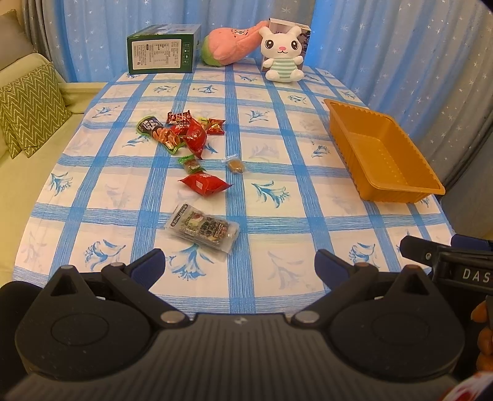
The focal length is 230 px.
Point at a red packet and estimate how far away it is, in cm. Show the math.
Pixel: (204, 184)
Opposite edges: (199, 193), (209, 174)
Apparent size = sqrt((209 - 199)^2 + (193 - 174)^2) = 21 px
Physical size ≈ 3.0 cm
Distance = focal length * physical size / apparent size = 230 * 3.0 / 21 = 32.9 cm
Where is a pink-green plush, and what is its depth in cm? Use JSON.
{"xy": [225, 46], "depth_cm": 60.7}
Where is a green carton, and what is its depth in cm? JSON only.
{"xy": [168, 47], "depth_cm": 55.0}
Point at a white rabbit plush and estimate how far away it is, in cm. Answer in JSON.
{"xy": [281, 49], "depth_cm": 57.0}
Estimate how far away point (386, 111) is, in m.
0.922
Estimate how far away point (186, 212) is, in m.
0.286
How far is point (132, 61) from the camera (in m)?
0.562
